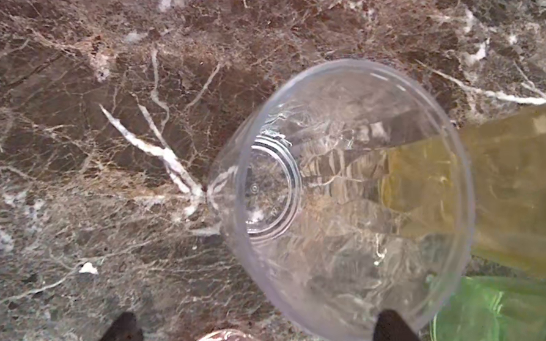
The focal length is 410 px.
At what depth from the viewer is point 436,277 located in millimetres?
147

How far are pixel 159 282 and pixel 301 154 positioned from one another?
11.2 centimetres

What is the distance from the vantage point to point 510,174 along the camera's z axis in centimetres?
19.1

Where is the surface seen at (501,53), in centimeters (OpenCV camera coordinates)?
(18.5, -9.1, 33.4)

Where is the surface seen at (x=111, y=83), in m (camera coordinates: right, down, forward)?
(-0.099, -0.051, 0.242)

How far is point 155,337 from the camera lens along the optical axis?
9.79 inches

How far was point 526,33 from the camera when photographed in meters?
0.34

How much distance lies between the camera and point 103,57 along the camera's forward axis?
0.24m

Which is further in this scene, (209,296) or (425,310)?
(209,296)

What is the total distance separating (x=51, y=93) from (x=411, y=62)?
249 millimetres

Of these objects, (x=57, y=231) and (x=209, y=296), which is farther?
(x=209, y=296)

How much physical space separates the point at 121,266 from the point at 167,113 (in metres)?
0.09

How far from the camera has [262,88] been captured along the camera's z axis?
27.1 centimetres

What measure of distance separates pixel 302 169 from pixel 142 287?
0.385 ft

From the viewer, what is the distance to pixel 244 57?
0.879 ft

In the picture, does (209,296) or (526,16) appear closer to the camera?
(209,296)

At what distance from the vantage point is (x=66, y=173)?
0.23 m
